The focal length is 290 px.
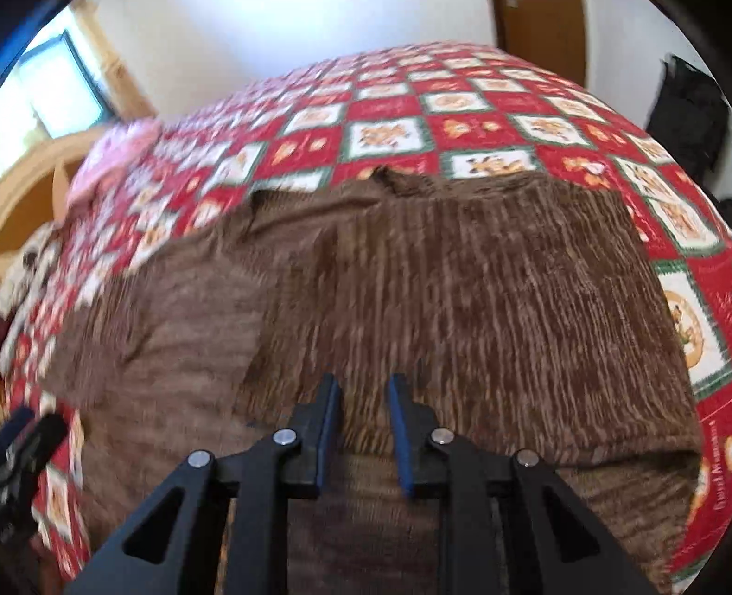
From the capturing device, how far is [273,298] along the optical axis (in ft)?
0.549

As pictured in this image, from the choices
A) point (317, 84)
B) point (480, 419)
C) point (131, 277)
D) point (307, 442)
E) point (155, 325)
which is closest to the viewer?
point (307, 442)

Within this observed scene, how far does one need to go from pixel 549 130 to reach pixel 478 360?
287 millimetres

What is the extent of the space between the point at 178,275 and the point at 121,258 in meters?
0.194

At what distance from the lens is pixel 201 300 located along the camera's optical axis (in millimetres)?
181

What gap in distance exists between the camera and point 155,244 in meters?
0.266

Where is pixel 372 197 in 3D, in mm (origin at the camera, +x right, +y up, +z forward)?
(5, 70, 192)

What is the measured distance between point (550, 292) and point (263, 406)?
0.155 metres

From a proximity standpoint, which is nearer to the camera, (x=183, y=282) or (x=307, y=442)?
(x=307, y=442)

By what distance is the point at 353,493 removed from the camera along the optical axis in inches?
3.91

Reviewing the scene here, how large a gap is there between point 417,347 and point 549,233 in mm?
101

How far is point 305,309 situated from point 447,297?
77mm

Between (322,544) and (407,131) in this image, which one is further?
(407,131)

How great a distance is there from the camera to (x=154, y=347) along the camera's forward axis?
0.549ft

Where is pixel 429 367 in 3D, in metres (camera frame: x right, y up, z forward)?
(0.028, -0.031, 0.121)

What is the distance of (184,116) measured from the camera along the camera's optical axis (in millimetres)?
1565

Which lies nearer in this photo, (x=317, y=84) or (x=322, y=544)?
(x=322, y=544)

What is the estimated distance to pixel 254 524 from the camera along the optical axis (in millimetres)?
40

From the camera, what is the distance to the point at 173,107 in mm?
1430

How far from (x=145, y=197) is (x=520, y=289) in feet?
2.037

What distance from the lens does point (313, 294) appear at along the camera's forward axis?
0.524ft

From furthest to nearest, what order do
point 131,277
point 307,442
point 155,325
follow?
point 131,277 > point 155,325 > point 307,442

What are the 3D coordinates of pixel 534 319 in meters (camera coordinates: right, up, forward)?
(0.079, -0.009, 0.116)
